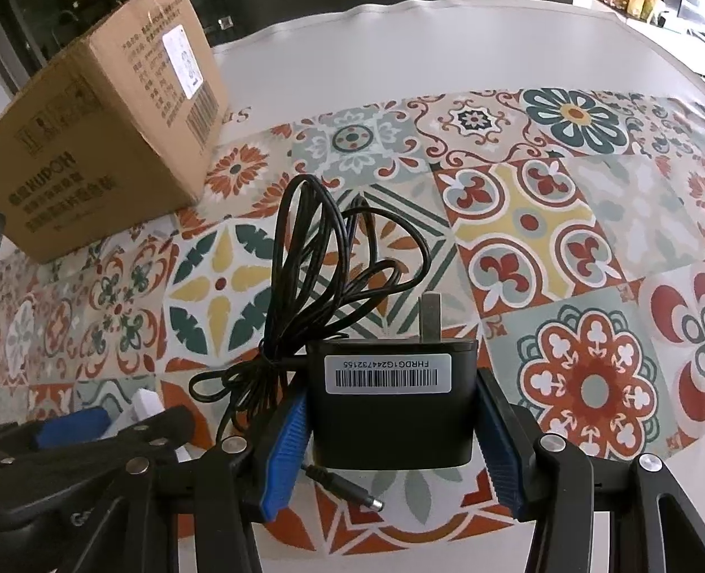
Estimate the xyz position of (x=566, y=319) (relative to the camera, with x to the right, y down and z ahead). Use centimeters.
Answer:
(10.5, 1.6, 14.8)

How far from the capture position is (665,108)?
20.8 centimetres

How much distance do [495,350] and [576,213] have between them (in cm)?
10.3

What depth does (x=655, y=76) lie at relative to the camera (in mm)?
237

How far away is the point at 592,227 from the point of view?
0.549ft

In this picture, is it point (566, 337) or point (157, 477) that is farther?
point (566, 337)

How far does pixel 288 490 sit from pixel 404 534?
7.6 cm

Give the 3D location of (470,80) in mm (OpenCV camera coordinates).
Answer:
(98, -181, 252)

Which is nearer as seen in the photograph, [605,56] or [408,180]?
[408,180]

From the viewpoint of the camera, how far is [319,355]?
101 millimetres

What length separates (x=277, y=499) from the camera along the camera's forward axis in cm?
7.0

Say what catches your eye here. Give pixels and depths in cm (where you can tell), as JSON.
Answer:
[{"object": "black power adapter", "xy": [393, 402], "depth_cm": 9.8}, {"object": "cardboard box", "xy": [99, 126]}]

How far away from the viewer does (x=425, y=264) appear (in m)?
0.169

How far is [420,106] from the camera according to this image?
0.242 metres

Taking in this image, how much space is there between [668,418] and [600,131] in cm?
21.6

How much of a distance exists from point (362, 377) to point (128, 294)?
19.9 centimetres

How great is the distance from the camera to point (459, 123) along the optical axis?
22.5 cm

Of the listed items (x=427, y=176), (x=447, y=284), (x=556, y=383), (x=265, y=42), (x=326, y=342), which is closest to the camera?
(x=326, y=342)
